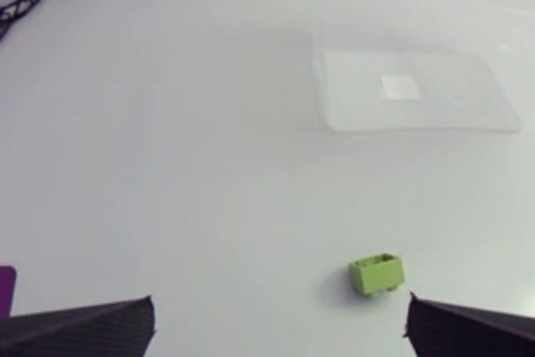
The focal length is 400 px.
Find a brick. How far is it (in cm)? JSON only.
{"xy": [377, 275], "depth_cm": 27.3}
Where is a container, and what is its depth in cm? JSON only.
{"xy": [419, 91], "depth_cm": 34.6}
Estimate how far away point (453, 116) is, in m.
0.375
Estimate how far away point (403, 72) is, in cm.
32.6
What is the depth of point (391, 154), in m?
0.373
